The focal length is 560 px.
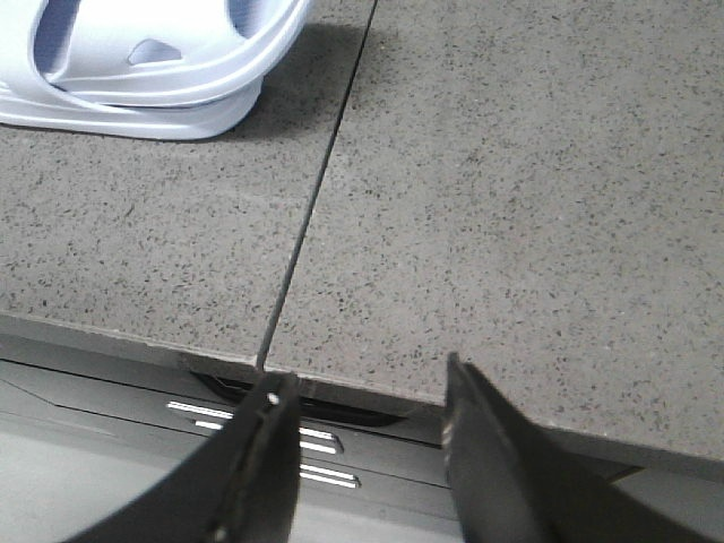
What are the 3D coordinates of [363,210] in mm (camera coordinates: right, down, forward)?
(3, -26, 308)

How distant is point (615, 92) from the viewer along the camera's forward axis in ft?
1.11

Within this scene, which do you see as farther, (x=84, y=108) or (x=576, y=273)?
(x=84, y=108)

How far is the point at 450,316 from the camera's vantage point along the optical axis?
0.27m

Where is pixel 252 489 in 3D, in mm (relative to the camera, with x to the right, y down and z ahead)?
(-15, 33, 80)

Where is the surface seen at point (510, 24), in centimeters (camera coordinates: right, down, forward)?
(10.2, -15.6, 37.4)

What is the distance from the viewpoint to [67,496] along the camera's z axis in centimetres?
104.4

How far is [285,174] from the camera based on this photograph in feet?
1.06

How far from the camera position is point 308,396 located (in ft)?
0.92

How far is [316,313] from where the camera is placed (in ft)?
0.91

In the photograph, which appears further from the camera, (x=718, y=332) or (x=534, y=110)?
(x=534, y=110)

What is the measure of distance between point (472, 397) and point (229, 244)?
0.23m

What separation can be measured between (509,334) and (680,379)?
75mm

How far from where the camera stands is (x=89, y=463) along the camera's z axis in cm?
106.8

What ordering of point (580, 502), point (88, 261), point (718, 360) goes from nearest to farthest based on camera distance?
point (580, 502) → point (718, 360) → point (88, 261)

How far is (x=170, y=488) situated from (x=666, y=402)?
0.778ft

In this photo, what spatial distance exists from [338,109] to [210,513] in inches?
12.03

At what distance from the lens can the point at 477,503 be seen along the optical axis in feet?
0.30

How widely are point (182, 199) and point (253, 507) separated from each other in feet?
0.87

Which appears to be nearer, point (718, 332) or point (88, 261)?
point (718, 332)

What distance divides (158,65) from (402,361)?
198 mm

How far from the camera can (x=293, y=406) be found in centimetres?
10.8

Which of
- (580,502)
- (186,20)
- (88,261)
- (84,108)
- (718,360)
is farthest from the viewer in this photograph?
(84,108)
